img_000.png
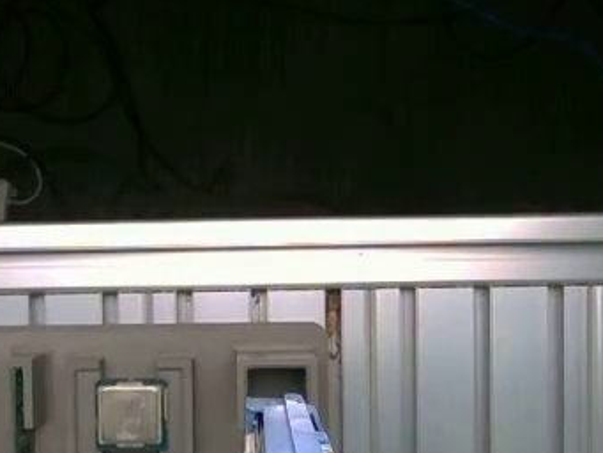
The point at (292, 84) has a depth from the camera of 1.22 m.
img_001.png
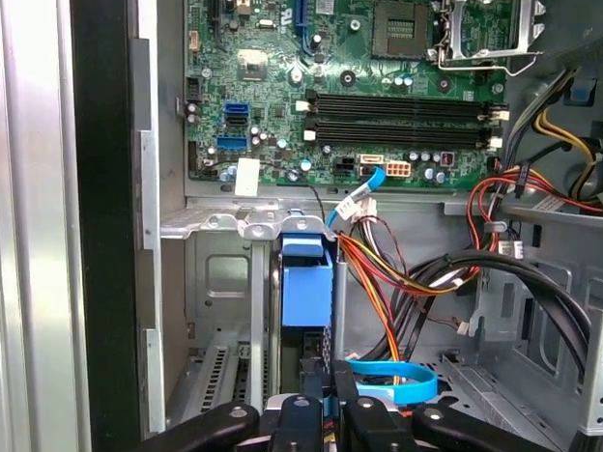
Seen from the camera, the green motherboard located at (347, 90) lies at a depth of 0.29 m.
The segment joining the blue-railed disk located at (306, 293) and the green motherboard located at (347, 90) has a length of 0.18 m.
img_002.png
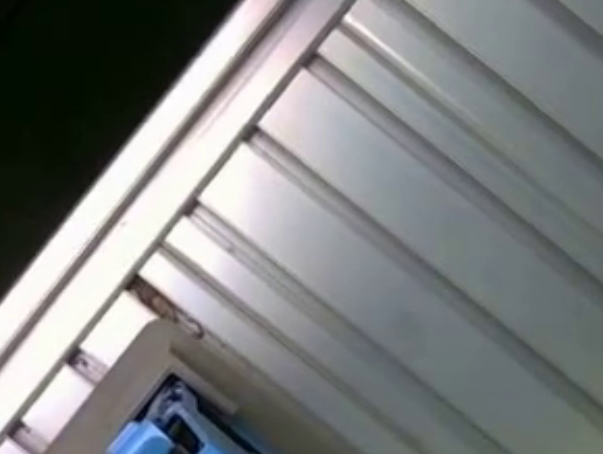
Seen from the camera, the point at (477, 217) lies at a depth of 0.37 m.
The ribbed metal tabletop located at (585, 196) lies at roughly 0.37 m from the camera.
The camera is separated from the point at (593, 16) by 0.38 m.
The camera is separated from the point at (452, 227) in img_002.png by 0.36 m.
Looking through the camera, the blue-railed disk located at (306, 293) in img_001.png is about 0.16 m away.
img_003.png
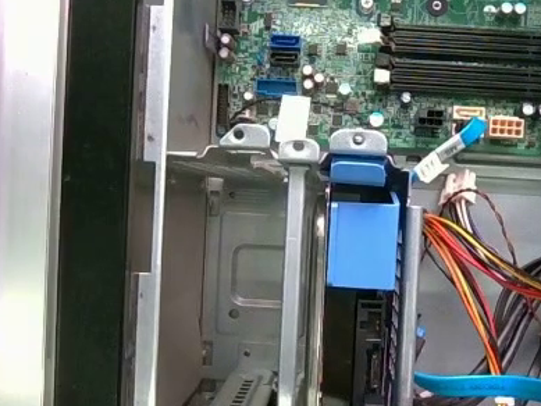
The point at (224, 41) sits 0.30 m from the camera.
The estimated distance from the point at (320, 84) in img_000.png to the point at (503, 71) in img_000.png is 0.31 m.
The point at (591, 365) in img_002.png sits 0.36 m from the camera.
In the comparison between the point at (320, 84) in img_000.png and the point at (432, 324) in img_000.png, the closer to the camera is the point at (432, 324) in img_000.png.
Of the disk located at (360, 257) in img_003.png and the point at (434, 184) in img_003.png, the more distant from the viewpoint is the point at (434, 184) in img_003.png.
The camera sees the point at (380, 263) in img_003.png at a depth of 0.16 m.
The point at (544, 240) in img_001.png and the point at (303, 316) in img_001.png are 0.19 m apart.
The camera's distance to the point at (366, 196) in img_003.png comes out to 0.17 m.
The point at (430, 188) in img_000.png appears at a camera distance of 1.23 m.
